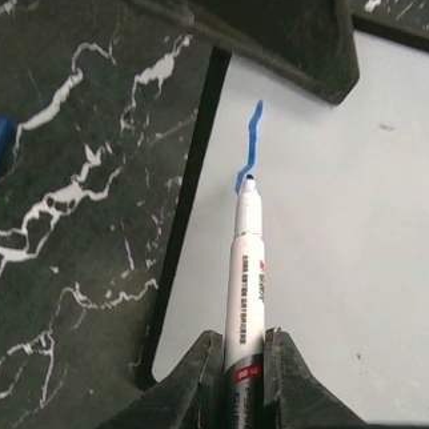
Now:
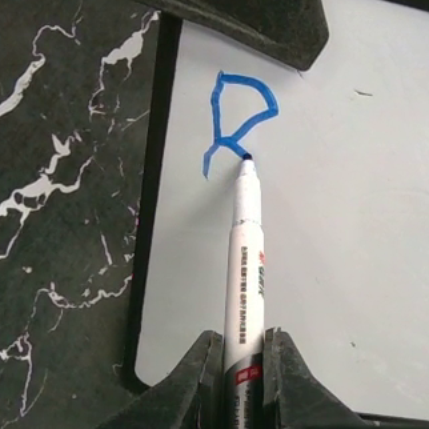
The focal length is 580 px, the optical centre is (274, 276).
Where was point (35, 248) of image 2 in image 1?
[63, 250]
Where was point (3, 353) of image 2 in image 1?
[27, 347]
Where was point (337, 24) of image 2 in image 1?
[367, 67]
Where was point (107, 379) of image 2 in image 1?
[123, 376]
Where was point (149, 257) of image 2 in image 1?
[177, 266]
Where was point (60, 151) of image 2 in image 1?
[91, 160]
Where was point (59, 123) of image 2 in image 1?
[92, 134]
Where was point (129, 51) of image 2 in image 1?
[161, 71]
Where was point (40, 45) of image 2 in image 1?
[79, 62]
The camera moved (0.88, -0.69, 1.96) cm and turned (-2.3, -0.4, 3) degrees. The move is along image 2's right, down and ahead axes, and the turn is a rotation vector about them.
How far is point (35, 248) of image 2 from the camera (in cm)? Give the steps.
Same point in image 1: (63, 250)
Lens distortion: small
Without the rotation = (63, 250) rotated by (2.3, 0.4, -3) degrees = (65, 238)
Disparity in x = 65 - 35 = 30 px
Pixels from centre = 65 - 274 = -209 px
Depth = (focal length * move right - pixels from centre * move ahead) / disparity = (580 * 0.88 - (-209) * 1.96) / 30 = (510.4 - (-409.64)) / 30 = 920.04 / 30 = 30.7 cm
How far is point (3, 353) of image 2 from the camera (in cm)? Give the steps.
Same point in image 1: (27, 347)
Lens distortion: small
Without the rotation = (27, 347) rotated by (2.3, 0.4, -3) degrees = (36, 336)
Disparity in x = 36 - 3 = 33 px
Pixels from centre = 36 - 274 = -238 px
Depth = (focal length * move right - pixels from centre * move ahead) / disparity = (580 * 0.88 - (-238) * 1.96) / 33 = (510.4 - (-466.48)) / 33 = 976.88 / 33 = 29.6 cm
